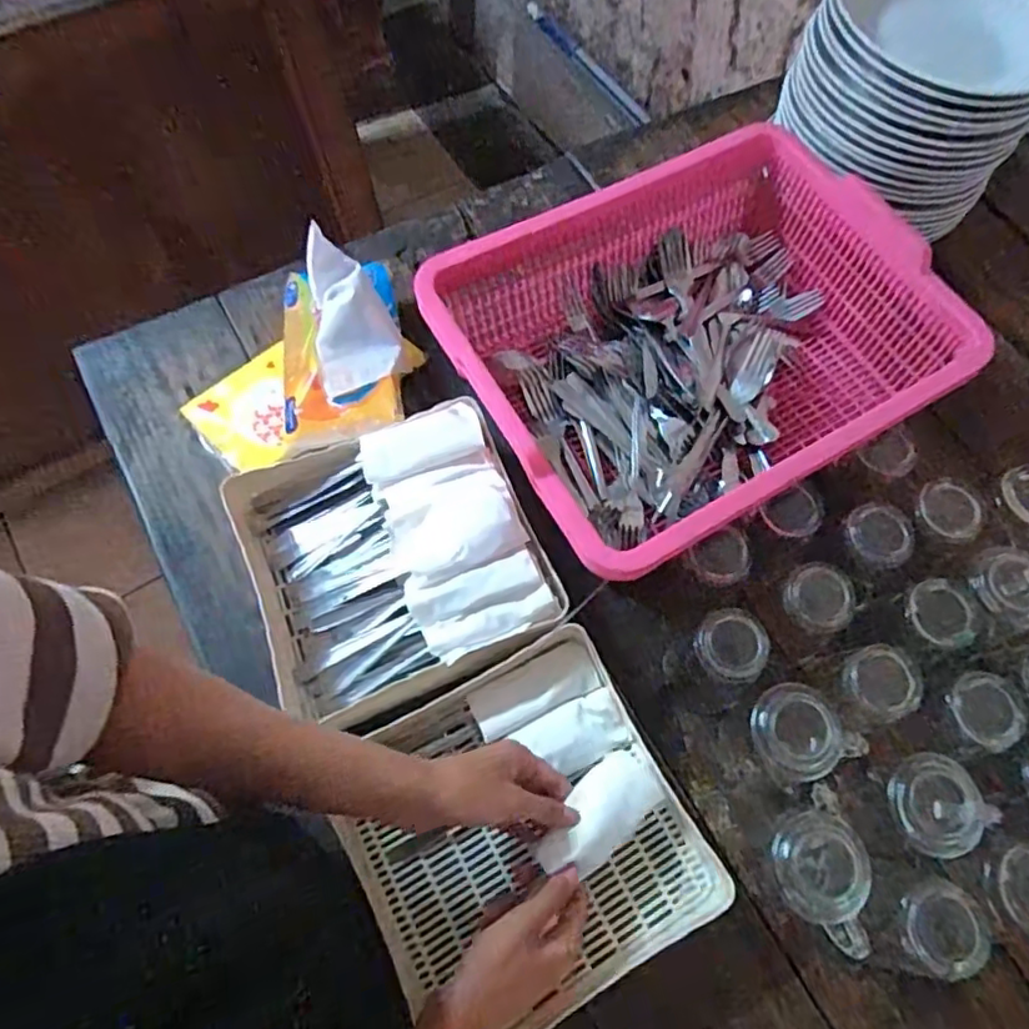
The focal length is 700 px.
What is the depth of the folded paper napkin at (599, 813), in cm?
48.3
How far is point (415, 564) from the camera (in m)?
0.518
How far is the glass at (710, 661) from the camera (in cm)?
53.3
